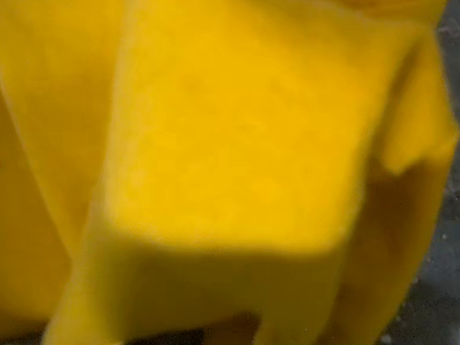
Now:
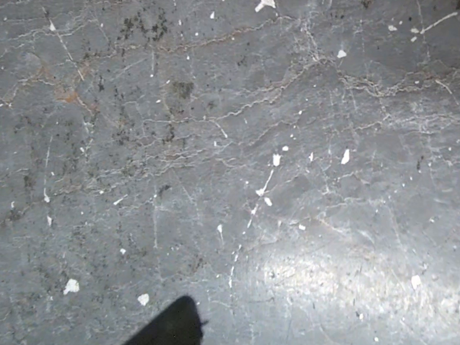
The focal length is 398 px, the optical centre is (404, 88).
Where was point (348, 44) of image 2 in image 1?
out of view
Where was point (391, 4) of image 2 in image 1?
out of view
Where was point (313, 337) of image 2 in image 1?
out of view
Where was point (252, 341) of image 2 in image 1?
out of view
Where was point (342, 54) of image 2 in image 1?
out of view
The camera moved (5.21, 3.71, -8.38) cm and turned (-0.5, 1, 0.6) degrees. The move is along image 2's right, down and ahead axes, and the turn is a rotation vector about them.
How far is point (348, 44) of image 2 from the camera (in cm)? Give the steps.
In image 1: out of view, so can't triangulate
Depth ≈ 18.5 cm
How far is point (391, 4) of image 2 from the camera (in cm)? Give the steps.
In image 1: out of view, so can't triangulate
Depth ≈ 17.9 cm
